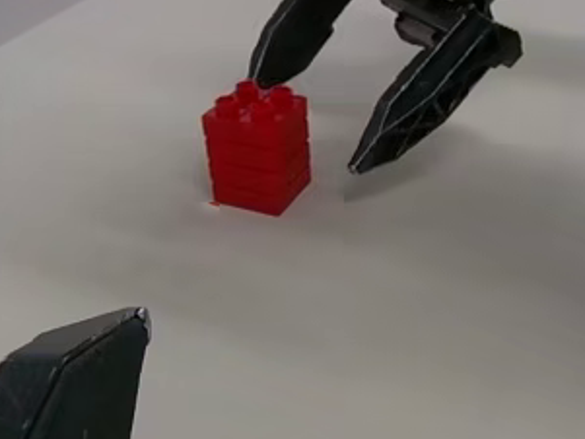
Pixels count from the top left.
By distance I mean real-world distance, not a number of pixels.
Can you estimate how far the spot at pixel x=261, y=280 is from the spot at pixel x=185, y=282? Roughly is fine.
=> 0.03 metres
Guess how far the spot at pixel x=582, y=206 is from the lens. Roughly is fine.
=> 0.29 metres
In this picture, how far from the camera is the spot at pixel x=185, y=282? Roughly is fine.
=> 0.27 metres
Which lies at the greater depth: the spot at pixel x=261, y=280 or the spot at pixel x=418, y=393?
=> the spot at pixel x=261, y=280
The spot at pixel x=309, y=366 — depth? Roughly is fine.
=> 0.23 metres
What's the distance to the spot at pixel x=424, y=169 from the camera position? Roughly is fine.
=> 0.32 metres
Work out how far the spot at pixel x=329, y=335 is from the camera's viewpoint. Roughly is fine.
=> 0.24 metres
